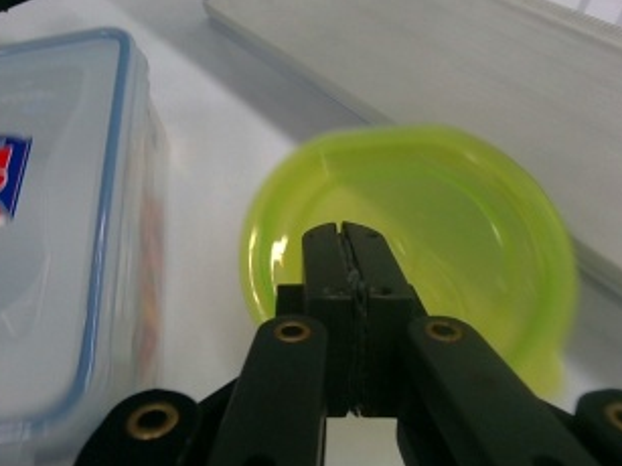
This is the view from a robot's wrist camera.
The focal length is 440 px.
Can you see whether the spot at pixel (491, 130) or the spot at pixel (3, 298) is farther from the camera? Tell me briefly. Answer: The farther one is the spot at pixel (491, 130).
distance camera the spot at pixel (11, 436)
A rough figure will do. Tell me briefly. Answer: I'd estimate 118 millimeters.
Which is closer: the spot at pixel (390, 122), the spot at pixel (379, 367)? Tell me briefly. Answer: the spot at pixel (379, 367)
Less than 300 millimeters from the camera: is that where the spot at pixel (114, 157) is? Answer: yes
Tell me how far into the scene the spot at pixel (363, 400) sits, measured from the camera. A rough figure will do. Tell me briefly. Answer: Approximately 80 millimeters.
